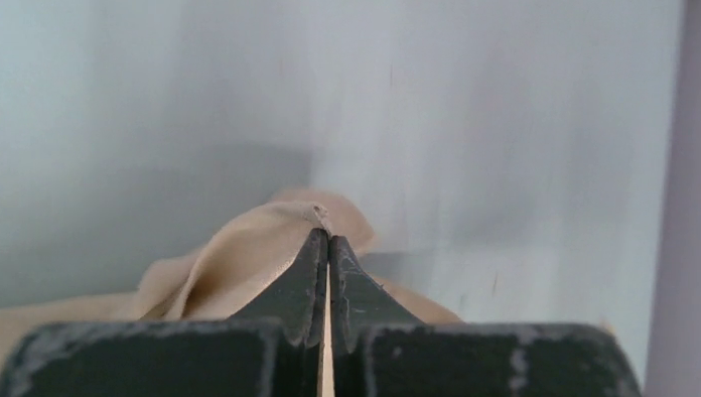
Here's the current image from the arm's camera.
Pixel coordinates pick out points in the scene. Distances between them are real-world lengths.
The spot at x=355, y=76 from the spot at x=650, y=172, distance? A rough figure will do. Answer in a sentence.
It's about 47 cm.
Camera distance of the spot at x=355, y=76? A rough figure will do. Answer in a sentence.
Its depth is about 38 cm.
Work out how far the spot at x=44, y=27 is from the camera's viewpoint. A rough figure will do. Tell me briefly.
Roughly 27 cm.
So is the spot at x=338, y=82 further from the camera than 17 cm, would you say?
yes
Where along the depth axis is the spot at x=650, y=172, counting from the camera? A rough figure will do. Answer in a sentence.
The spot at x=650, y=172 sits about 61 cm away.
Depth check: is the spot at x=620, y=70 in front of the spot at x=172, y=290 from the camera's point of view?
no
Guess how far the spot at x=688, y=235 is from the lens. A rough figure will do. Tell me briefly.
Looks like 63 cm.
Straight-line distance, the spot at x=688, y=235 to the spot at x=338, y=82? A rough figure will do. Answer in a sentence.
I get 58 cm.
